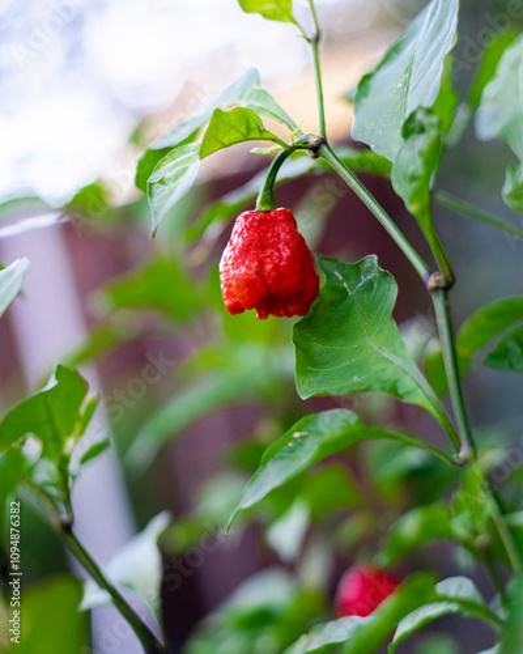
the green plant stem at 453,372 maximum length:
6.1 centimetres
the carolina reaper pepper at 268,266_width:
3.4 centimetres
